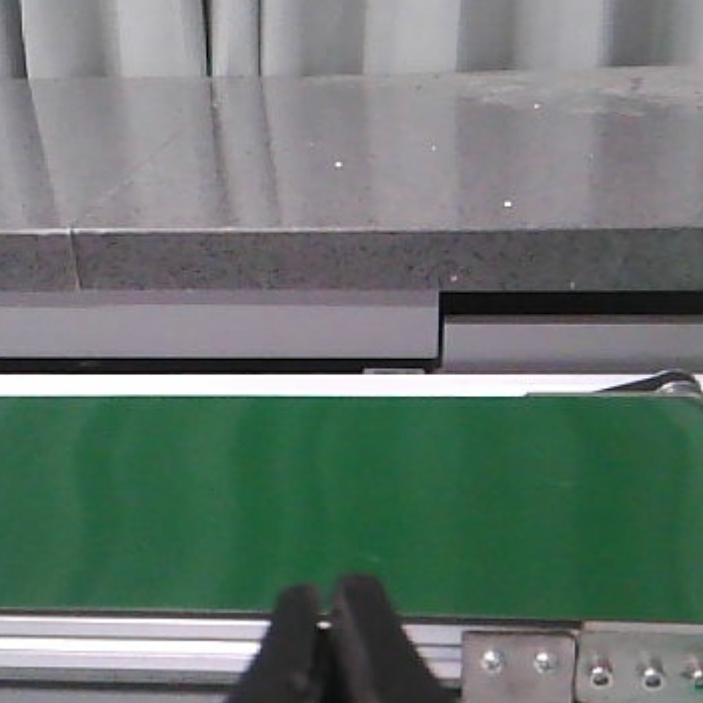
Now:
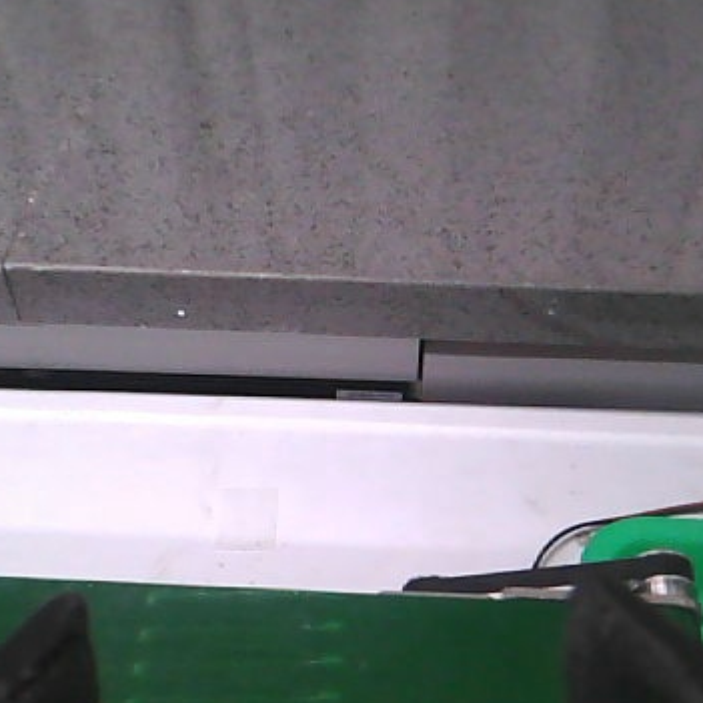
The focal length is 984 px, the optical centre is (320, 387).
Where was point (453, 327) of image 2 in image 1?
[468, 275]
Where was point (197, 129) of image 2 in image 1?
[238, 173]
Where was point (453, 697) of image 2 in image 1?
[483, 445]
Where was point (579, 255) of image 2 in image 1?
[576, 214]
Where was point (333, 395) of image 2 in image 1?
[360, 371]
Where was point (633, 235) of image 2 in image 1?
[623, 205]
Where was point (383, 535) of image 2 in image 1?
hidden
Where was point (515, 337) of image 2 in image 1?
[525, 284]
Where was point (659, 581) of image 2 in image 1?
[669, 386]
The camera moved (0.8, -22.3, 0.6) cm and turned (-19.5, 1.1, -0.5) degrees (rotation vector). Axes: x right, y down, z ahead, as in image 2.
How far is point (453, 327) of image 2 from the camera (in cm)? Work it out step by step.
Match in image 1: (468, 275)
Lens distortion: small
Without the rotation = (468, 275) rotated by (19.5, -1.1, 0.5) degrees = (466, -90)
Parallax in y = -90 − 327 = -417 px
Pixels from centre = -90 − 387 = -477 px
Depth = (focal length × move down − pixels from centre × move ahead) ÷ parallax = (984 × (-22.3) − (-477) × 0.6) ÷ (-417) = (-21943.2 − (-286.2)) ÷ (-417) = -21657 ÷ (-417) = 51.9 cm
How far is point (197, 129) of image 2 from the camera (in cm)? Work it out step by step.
Match in image 1: (238, 173)
Lens distortion: small
Without the rotation = (238, 173) rotated by (19.5, -1.1, 0.5) degrees = (209, -224)
Parallax in y = -224 − 129 = -353 px
Pixels from centre = -224 − 387 = -611 px
Depth = (focal length × move down − pixels from centre × move ahead) ÷ parallax = (984 × (-22.3) − (-611) × 0.6) ÷ (-353) = (-21943.2 − (-366.6)) ÷ (-353) = -21576.6 ÷ (-353) = 61.1 cm
